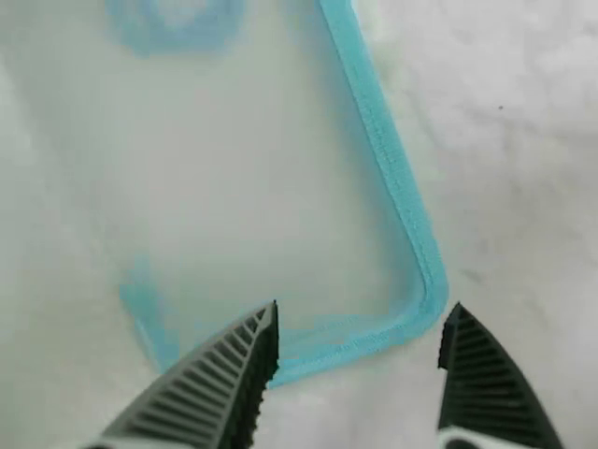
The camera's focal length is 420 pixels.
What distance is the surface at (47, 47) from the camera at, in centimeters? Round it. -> About 18 centimeters from the camera.
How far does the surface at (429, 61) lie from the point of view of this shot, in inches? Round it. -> That's 7 inches.
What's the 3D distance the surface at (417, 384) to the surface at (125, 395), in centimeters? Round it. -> They're about 14 centimeters apart.
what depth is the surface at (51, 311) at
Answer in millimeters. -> About 200 millimeters from the camera.
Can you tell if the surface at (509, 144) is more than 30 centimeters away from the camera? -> Nope.
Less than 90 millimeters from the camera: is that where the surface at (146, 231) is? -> Nope.
